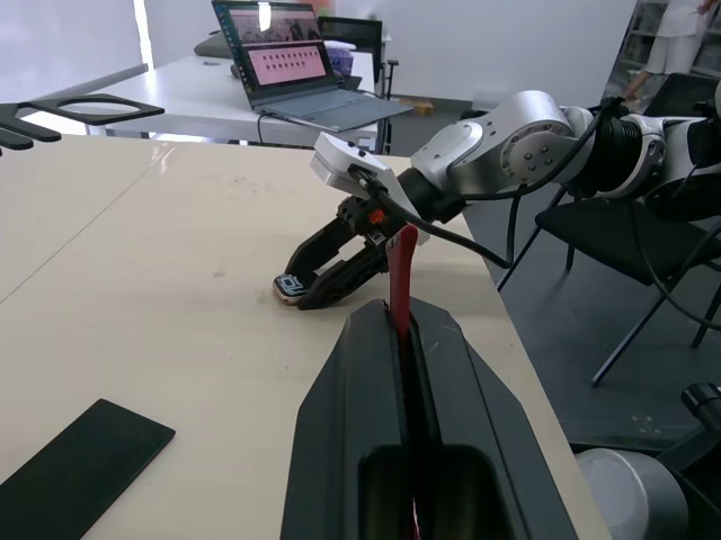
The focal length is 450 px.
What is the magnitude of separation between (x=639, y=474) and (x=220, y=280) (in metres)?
0.37

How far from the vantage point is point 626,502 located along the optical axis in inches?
13.03

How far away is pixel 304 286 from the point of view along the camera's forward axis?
0.36 metres

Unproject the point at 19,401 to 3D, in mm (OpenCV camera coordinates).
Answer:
(-204, 79, 264)

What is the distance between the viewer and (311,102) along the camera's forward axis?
1.01 metres

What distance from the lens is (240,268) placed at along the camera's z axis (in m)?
0.40

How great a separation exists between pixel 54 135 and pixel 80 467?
0.17 metres

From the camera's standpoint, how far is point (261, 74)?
0.96 m

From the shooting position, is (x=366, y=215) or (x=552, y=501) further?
(x=366, y=215)

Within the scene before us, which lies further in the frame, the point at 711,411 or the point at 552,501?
the point at 711,411

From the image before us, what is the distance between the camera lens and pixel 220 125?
899mm

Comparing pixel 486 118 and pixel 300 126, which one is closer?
pixel 486 118

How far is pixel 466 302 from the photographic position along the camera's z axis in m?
0.39

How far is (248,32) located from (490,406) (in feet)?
3.50

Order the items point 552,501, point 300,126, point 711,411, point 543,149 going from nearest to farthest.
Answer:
point 552,501
point 543,149
point 711,411
point 300,126

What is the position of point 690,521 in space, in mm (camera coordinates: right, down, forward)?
(259, 197, 342)

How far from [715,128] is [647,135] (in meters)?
0.04

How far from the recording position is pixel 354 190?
12.33 inches

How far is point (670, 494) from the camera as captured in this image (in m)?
0.33

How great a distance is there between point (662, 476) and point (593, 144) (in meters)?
0.27

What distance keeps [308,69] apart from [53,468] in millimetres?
1031

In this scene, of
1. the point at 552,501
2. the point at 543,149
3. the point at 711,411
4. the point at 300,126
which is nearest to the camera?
the point at 552,501

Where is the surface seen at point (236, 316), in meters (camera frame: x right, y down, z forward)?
(-0.096, 0.037, 0.346)
